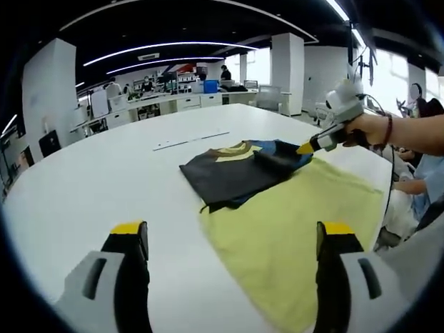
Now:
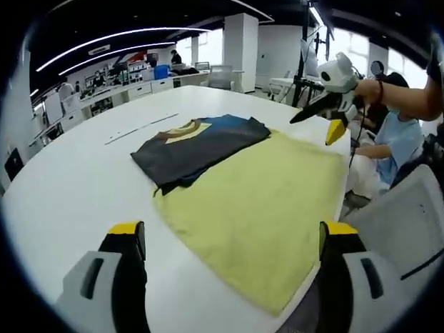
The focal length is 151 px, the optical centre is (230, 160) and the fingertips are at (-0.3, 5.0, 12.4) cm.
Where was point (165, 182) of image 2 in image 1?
[213, 201]
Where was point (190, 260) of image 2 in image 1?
[224, 278]
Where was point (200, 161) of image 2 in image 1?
[249, 185]
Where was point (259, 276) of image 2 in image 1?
[287, 302]
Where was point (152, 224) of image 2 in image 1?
[195, 239]
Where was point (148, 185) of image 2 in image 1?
[195, 200]
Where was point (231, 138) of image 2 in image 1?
[281, 165]
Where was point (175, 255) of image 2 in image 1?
[210, 271]
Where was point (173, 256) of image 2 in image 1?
[207, 271]
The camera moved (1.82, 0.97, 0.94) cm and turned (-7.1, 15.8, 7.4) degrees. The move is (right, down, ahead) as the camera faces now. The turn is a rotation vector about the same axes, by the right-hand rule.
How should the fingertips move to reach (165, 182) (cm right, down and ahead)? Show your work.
Match in image 1: (213, 201)
Lens distortion: small
Without the rotation = (213, 201) rotated by (7.1, -15.8, -7.4) degrees = (174, 188)
Parallax in x = 174 − 165 = 9 px, too small to triangulate
Depth by eye ≈ 23.0 cm
Right of the camera ≈ -10.6 cm
Down from the camera ≈ 3.7 cm
From the fingertips = (right, down, depth) − fingertips = (-10.6, 3.7, 23.0) − (-0.3, 5.0, 12.4) = (-10.3, -1.3, 10.6) cm
Between the fingers? no
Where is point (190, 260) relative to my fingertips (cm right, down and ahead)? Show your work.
Match in image 1: (224, 278)
Lens distortion: too large to triangulate
Depth by eye ≈ 14.3 cm
Right of the camera ≈ -4.6 cm
Down from the camera ≈ 11.7 cm
From the fingertips = (right, down, depth) − fingertips = (-4.6, 11.7, 14.3) − (-0.3, 5.0, 12.4) = (-4.3, 6.7, 1.9) cm
Between the fingers? no
